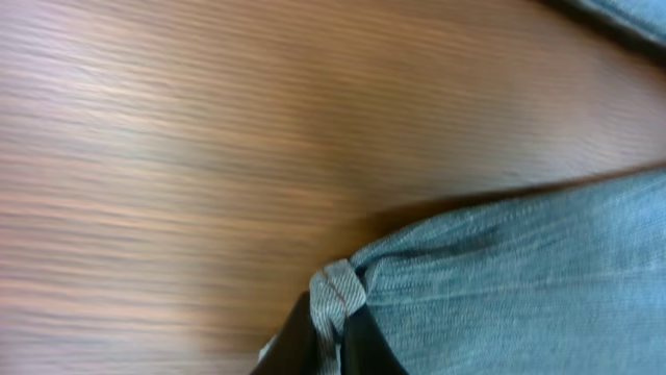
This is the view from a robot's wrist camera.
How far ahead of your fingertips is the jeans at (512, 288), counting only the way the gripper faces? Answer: 0.6in
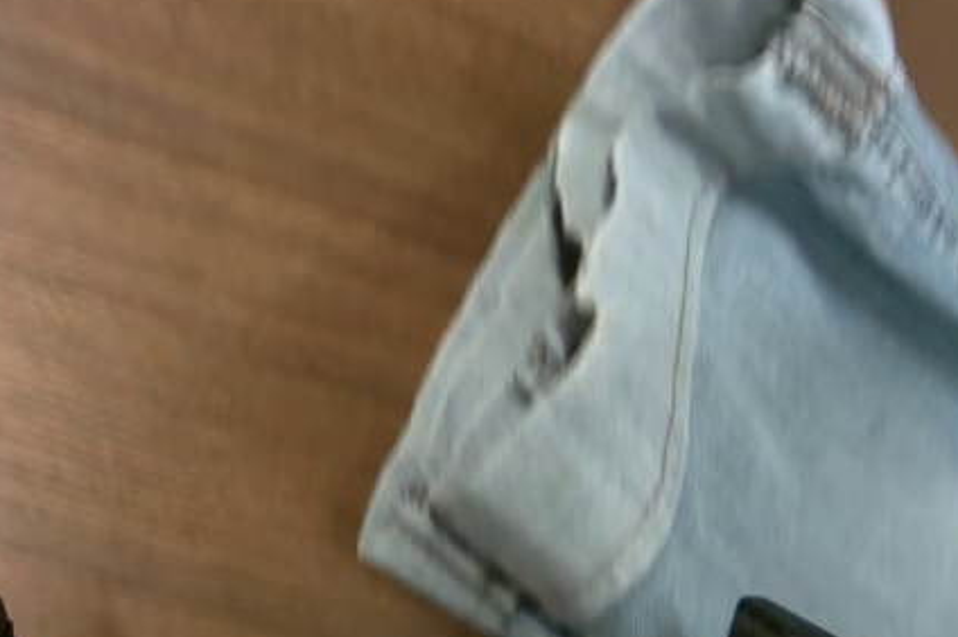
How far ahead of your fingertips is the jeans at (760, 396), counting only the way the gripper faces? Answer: 4.1in
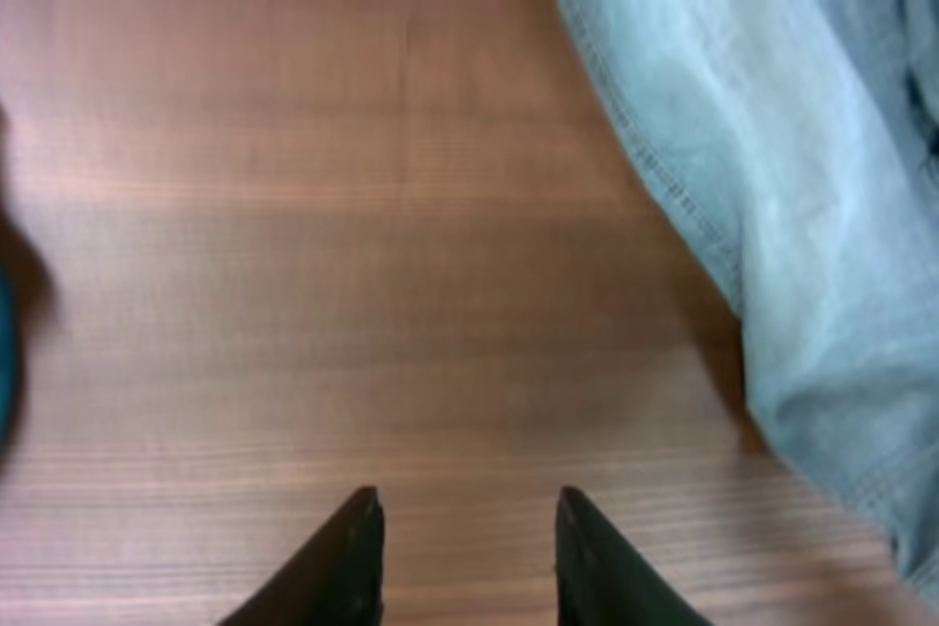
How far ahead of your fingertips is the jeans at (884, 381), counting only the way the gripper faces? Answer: 8.0in
